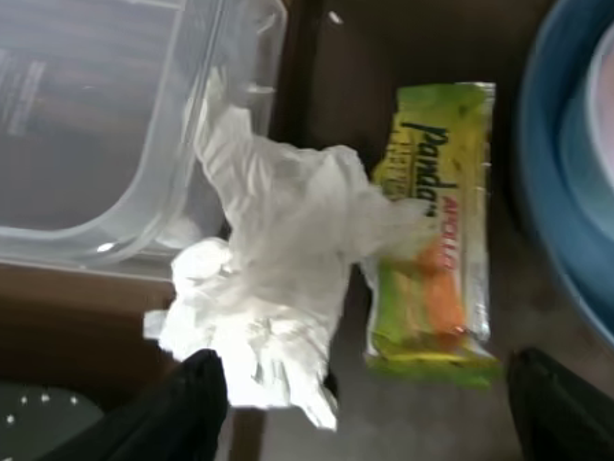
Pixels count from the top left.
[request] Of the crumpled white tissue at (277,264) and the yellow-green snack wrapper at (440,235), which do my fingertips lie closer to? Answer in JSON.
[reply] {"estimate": "crumpled white tissue"}
